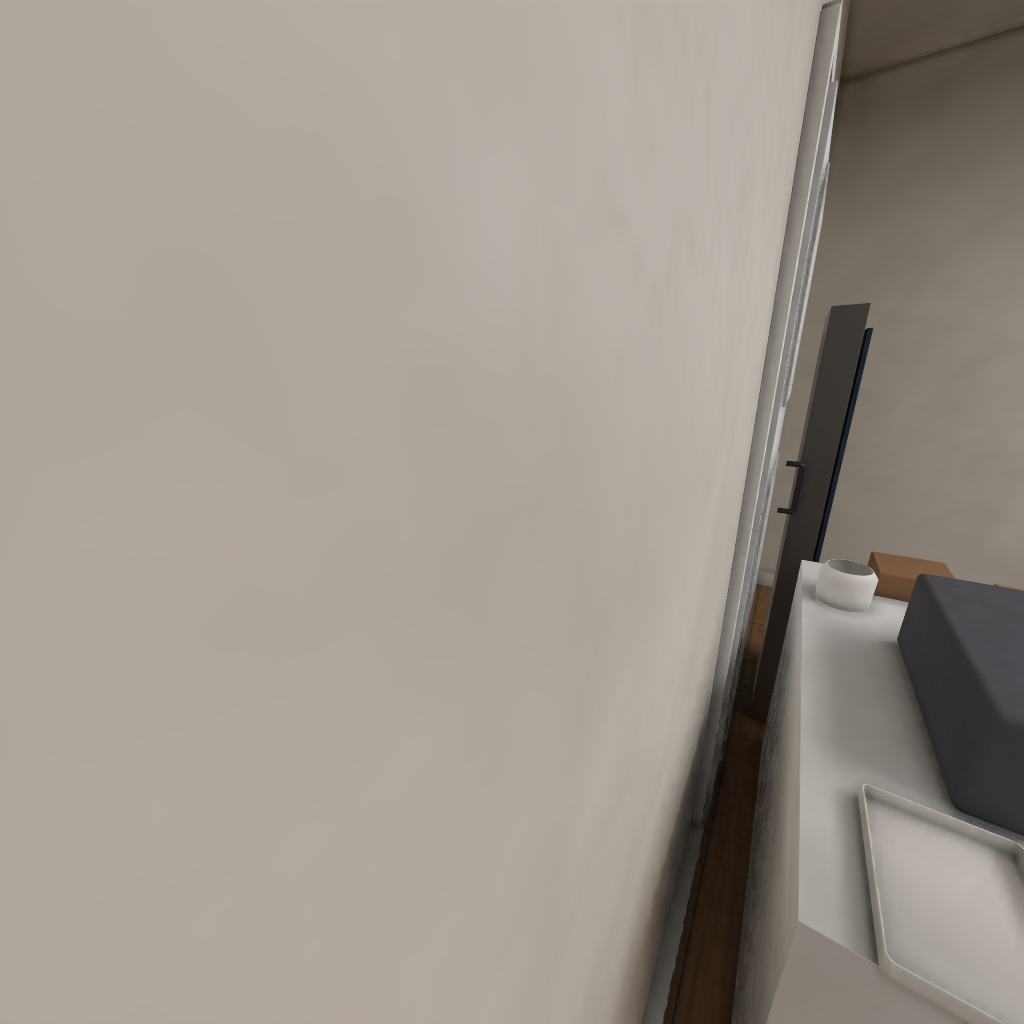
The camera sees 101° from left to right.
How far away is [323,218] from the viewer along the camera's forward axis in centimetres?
7.2

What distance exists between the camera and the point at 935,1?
170.2cm

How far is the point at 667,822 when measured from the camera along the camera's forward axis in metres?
0.74

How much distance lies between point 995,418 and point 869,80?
6.062 feet

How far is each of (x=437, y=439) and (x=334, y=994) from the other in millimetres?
141

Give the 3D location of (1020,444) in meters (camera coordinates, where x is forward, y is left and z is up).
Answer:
(2.190, -2.656, 0.353)

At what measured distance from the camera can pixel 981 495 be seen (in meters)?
2.32

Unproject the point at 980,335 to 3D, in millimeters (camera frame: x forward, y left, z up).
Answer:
(2159, -2413, 909)

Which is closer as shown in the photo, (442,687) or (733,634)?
(442,687)

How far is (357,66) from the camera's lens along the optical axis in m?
0.07

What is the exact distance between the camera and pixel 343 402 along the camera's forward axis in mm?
81

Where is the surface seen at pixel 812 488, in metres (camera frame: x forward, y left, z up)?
(1.530, -1.097, 0.086)

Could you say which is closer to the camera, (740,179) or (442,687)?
(442,687)

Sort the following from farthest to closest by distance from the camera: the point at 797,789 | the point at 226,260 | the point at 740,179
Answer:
1. the point at 797,789
2. the point at 740,179
3. the point at 226,260

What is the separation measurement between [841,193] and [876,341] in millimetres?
822

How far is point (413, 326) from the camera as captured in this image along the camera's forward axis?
92 millimetres

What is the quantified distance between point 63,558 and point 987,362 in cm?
338.4

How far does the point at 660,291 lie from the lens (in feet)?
0.77

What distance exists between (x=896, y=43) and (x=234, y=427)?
3.36 m

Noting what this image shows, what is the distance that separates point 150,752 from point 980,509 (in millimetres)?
3510

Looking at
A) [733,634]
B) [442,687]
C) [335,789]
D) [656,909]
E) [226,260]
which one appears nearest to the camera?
[226,260]

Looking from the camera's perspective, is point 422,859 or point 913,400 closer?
point 422,859

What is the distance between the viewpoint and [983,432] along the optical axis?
2251 millimetres
